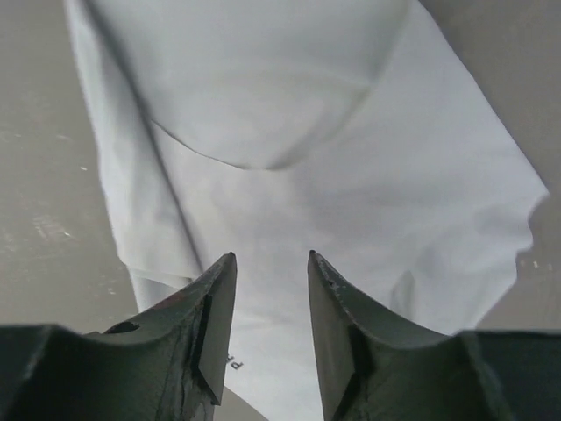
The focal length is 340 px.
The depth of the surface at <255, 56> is 148 millimeters.
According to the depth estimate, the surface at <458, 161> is 169 millimeters from the camera.
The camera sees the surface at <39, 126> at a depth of 161 millimeters.
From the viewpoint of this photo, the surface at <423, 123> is 161 millimeters away.
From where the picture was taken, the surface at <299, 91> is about 154 millimeters away.
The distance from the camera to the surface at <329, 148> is 166 millimeters.
